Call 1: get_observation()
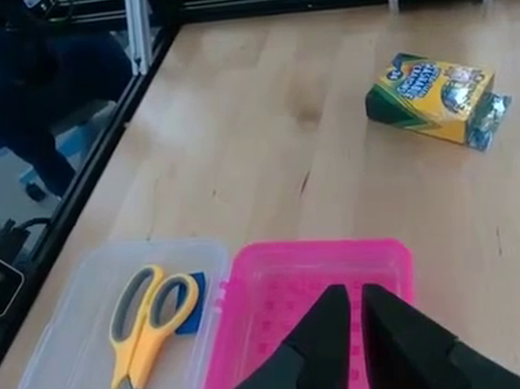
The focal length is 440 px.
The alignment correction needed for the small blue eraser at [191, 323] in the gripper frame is 109 mm to the left and 136 mm down.
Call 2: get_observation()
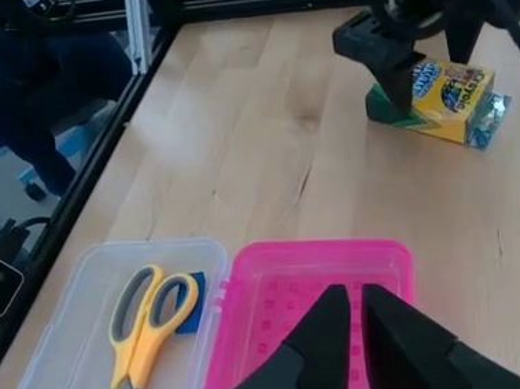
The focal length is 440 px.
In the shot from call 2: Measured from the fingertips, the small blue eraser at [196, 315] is 268 mm away.
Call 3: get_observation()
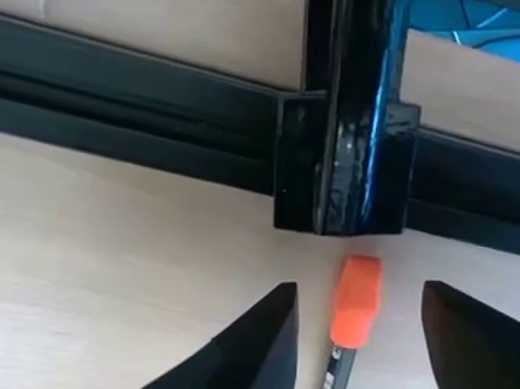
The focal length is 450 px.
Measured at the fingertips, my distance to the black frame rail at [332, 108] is 55 mm.
